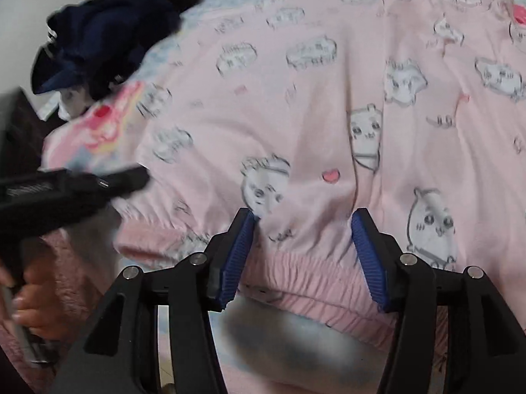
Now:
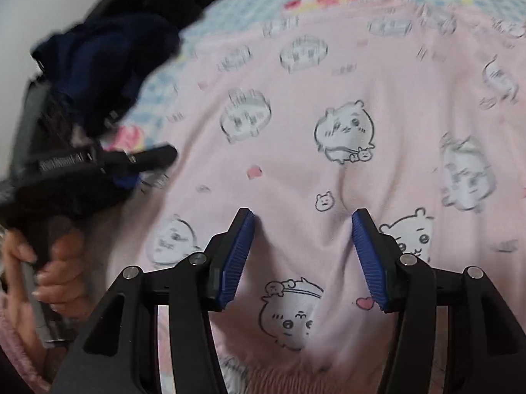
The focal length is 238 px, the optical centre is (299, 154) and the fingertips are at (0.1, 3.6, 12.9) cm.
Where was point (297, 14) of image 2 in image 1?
out of view
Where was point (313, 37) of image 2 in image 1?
[294, 6]
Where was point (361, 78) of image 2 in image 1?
[328, 30]
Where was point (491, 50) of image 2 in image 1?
[442, 11]
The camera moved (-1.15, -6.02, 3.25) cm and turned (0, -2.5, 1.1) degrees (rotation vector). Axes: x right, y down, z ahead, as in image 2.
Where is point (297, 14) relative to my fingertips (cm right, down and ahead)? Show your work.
Same point in image 1: out of view, so can't triangulate
Depth ~ 26.6 cm
Right of the camera ~ -0.2 cm
Down from the camera ~ -17.9 cm
Offset = (right, down, depth) - fingertips = (-0.2, -17.9, 26.6) - (0.1, 3.6, 12.9) = (-0.3, -21.5, 13.7) cm
Would closing now pinch that exact spot? no
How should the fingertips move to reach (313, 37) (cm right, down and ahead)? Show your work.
Same point in image 1: (294, 6)
Lens distortion: too large to triangulate
Depth ~ 21.3 cm
Right of the camera ~ 1.4 cm
Down from the camera ~ -11.5 cm
Offset = (right, down, depth) - fingertips = (1.4, -11.5, 21.3) - (0.1, 3.6, 12.9) = (1.3, -15.1, 8.4) cm
Would closing now pinch that exact spot? no
